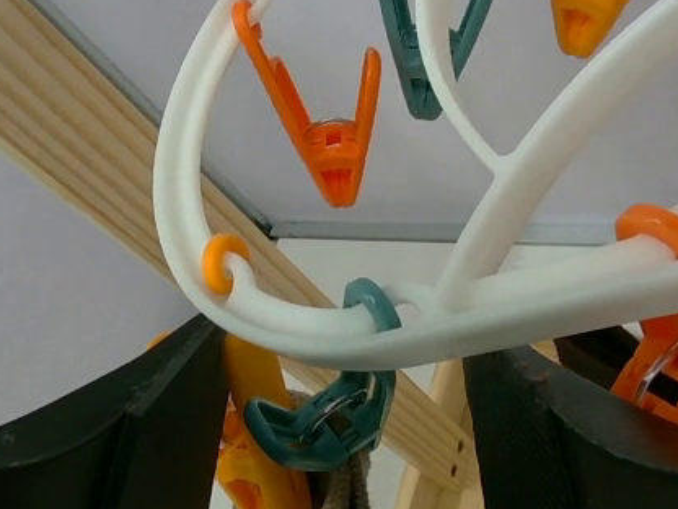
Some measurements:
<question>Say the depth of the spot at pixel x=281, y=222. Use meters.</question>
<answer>Around 0.867 meters</answer>
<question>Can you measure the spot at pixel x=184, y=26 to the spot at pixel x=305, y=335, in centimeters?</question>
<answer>Around 54.6 centimeters</answer>
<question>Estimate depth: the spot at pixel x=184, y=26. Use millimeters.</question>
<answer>Around 587 millimeters</answer>
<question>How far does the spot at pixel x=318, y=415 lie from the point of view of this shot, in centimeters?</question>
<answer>Around 12.6 centimeters</answer>
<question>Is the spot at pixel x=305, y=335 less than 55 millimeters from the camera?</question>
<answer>No</answer>
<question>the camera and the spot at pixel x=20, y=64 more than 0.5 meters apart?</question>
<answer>No</answer>
